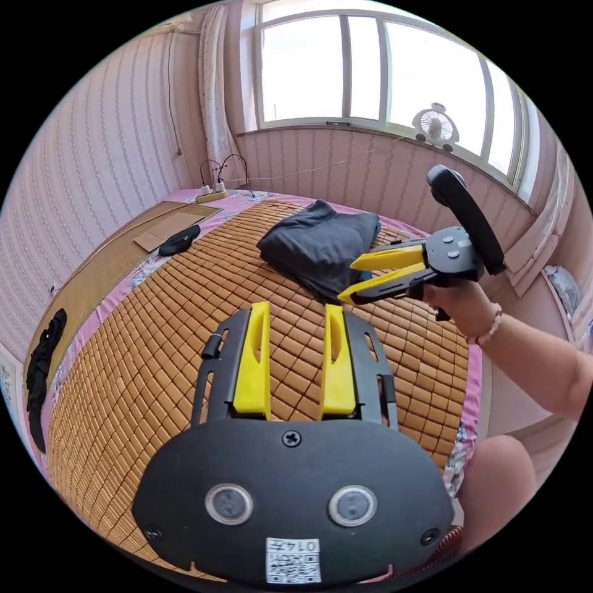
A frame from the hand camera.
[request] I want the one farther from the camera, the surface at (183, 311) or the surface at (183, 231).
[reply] the surface at (183, 231)
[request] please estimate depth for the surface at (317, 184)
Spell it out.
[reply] one hundred eleven centimetres
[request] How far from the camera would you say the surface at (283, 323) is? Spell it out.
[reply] thirty-one centimetres
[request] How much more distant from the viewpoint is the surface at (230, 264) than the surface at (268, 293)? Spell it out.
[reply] seven centimetres
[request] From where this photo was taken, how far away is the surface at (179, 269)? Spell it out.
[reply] forty-three centimetres
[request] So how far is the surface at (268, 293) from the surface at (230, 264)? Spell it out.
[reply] sixteen centimetres
